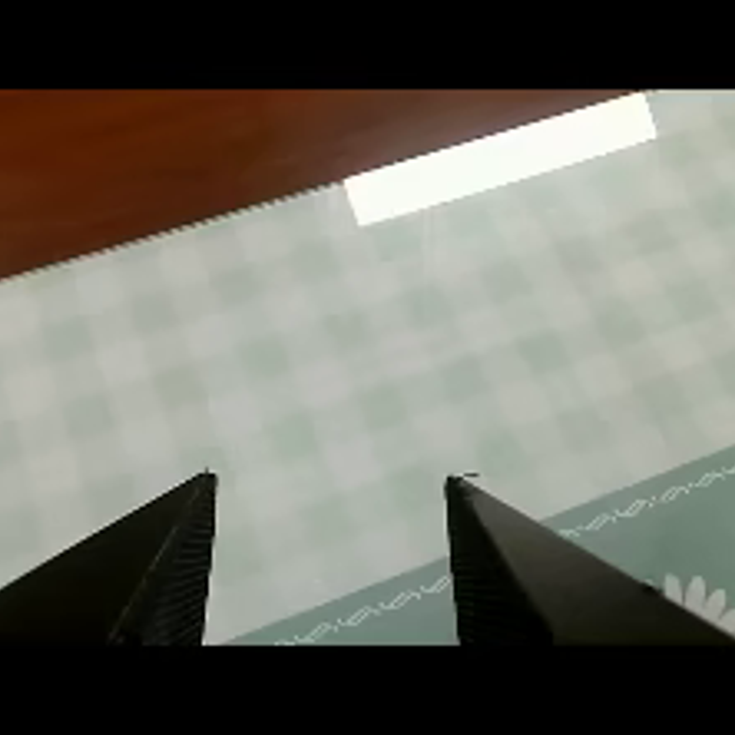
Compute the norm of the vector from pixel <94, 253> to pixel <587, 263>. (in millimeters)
Roughly 442 millimeters.
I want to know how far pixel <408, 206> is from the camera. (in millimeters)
Roughly 738 millimeters.
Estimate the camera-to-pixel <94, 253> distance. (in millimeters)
Roughly 700 millimeters.
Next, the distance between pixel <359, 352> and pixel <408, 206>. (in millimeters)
Roughly 156 millimeters.
